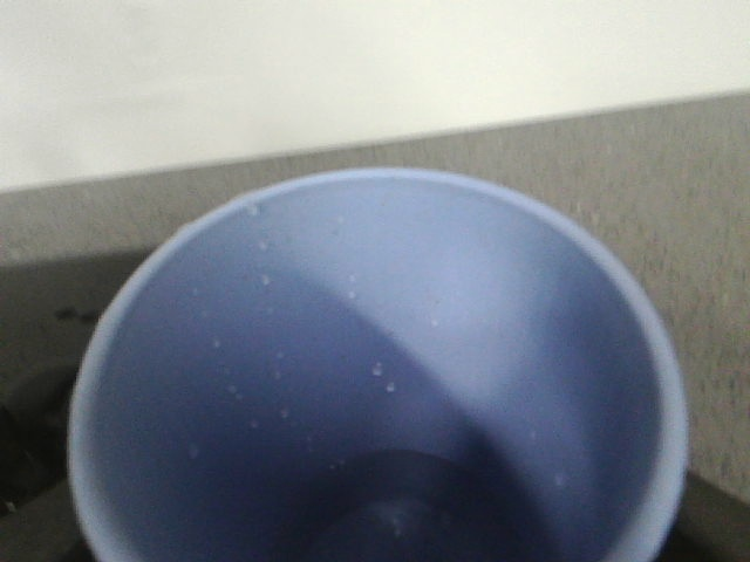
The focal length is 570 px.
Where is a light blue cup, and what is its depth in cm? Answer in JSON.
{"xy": [504, 305], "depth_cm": 9.4}
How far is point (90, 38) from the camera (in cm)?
34.9
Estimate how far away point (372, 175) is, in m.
0.090
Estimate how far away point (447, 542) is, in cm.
12.6
